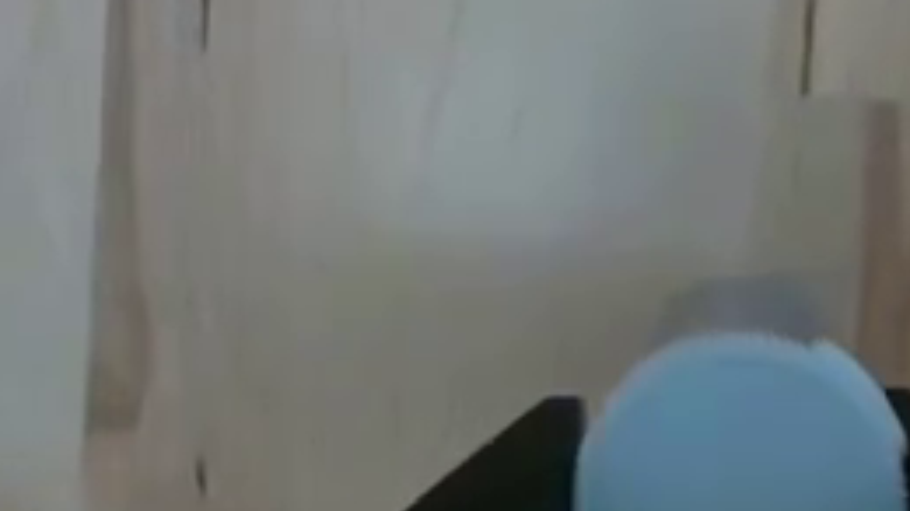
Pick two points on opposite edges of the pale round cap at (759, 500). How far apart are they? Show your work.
Actual size ≈ 2.5 cm
Edges: (575, 500), (904, 500)
Size in pixels = 904 - 575 = 329 px
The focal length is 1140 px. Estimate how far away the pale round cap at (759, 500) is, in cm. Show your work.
Depth = focal length * actual size / size in pixels = 1140 * 2.5 / 329 = 8.7 cm
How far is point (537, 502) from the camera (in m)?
0.08
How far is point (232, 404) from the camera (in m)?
0.15
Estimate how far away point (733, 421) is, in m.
0.09
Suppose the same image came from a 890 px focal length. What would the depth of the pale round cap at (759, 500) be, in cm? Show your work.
Depth = focal length * actual size / size in pixels = 890 * 2.5 / 329 = 6.8 cm
